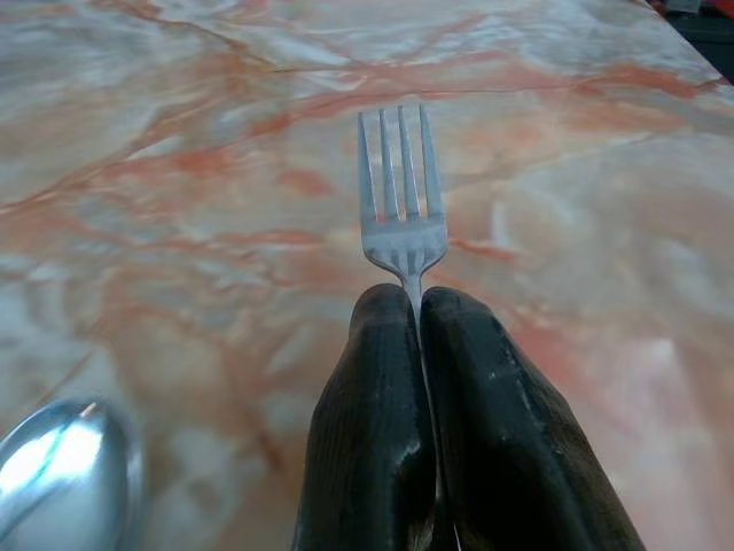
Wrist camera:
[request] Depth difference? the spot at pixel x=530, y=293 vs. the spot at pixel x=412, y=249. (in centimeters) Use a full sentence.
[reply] Relative to the spot at pixel x=412, y=249, the spot at pixel x=530, y=293 is further back by 4.5 centimeters.
